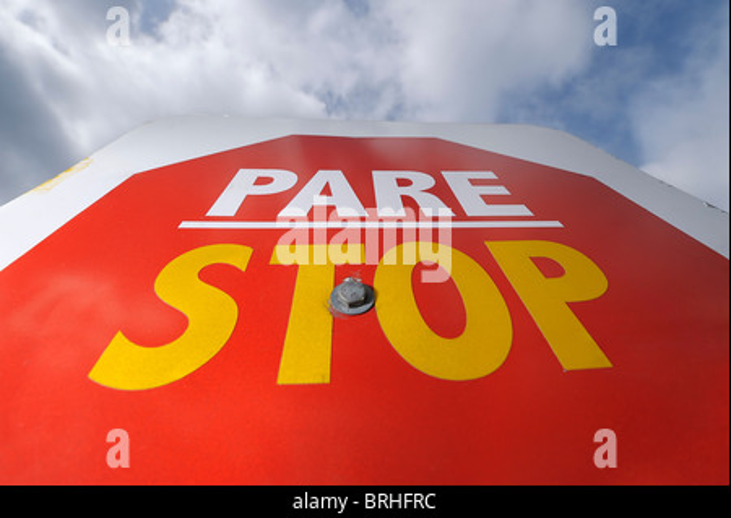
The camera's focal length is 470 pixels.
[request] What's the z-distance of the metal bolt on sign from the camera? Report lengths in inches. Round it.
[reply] 10in
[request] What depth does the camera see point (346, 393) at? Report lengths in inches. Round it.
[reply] 8in
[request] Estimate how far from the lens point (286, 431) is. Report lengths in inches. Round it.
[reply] 8in
